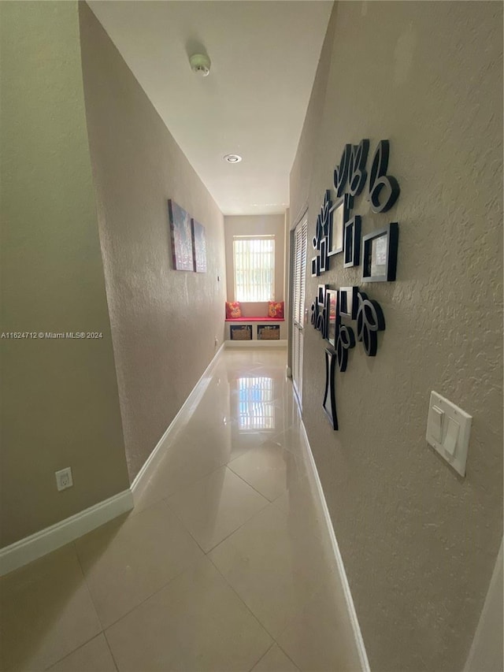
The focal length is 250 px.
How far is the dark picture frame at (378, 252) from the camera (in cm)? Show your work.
Opposite edges: (390, 223), (388, 282)
Physical size: about 18.1 cm
Apparent size = sqrt((390 - 388)^2 + (282 - 223)^2) = 59 px
Depth = focal length * physical size / apparent size = 250 * 18.1 / 59 = 76.7 cm
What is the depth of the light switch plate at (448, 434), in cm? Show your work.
Opposite edges: (432, 391), (463, 477)
Physical size: about 17.8 cm
Apparent size = sqrt((463 - 432)^2 + (477 - 391)^2) = 91 px
Depth = focal length * physical size / apparent size = 250 * 17.8 / 91 = 48.9 cm
